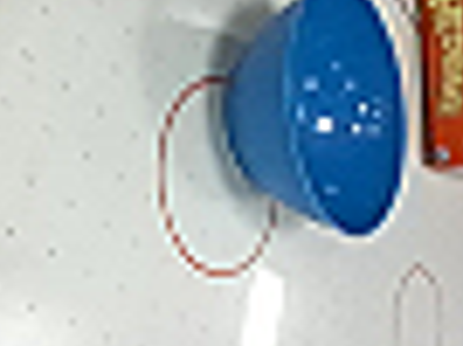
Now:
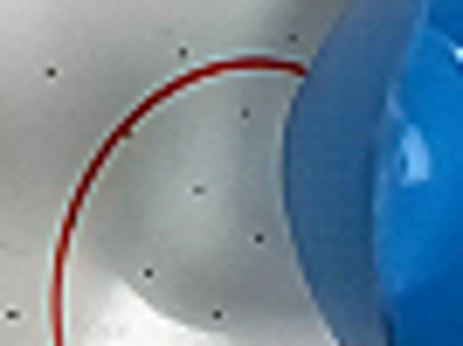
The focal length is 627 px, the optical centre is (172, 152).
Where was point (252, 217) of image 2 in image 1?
[222, 147]
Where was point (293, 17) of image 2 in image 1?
[223, 57]
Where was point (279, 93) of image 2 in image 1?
[223, 91]
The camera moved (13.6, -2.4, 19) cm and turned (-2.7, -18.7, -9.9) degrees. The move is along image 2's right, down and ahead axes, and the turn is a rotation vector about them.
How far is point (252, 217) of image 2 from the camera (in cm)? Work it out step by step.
In image 1: (222, 147)
Lens distortion: small
Corrected for the turn = (222, 147) rotated by (2.7, 18.7, 9.9) degrees = (443, 144)
Shift in x = 443 - 252 = 191 px
Pixels from centre = 443 - 172 = 271 px
Depth = (focal length · move right - pixels from centre · move ahead) / shift = (627 · 13.6 - 271 · 19) / 191 = (8527.2 - 5149) / 191 = 3378.2 / 191 = 17.7 cm
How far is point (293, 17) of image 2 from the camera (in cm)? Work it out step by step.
In image 1: (223, 57)
Lens distortion: small
Corrected for the turn = (223, 57) rotated by (2.7, 18.7, 9.9) degrees = (464, 47)
Shift in x = 464 - 293 = 171 px
Pixels from centre = 464 - 172 = 292 px
Depth = (focal length · move right - pixels from centre · move ahead) / shift = (627 · 13.6 - 292 · 19) / 171 = (8527.2 - 5548) / 171 = 2979.2 / 171 = 17.4 cm
